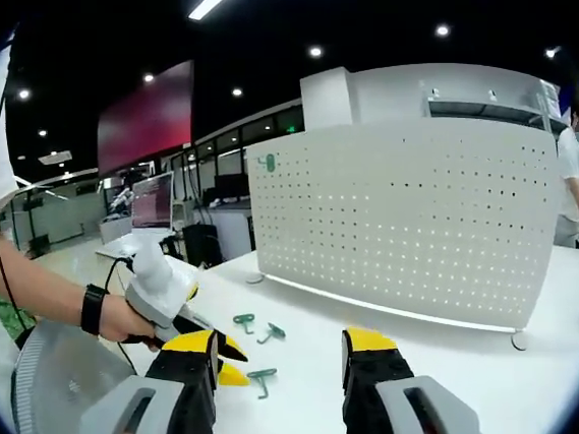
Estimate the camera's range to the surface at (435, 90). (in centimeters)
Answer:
Approximately 147.0 centimeters.
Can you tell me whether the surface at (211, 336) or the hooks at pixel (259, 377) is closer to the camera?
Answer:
The surface at (211, 336), it seems.
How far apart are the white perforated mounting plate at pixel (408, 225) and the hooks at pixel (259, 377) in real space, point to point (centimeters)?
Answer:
Close to 34.3 centimeters.
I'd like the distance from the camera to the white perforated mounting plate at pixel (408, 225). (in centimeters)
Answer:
About 33.6 centimeters.
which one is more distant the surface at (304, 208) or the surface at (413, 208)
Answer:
The surface at (304, 208) is deeper.
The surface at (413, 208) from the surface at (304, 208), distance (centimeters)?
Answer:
Estimated: 23.2 centimeters.
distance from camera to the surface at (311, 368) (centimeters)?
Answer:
Somewhere near 26.2 centimeters.
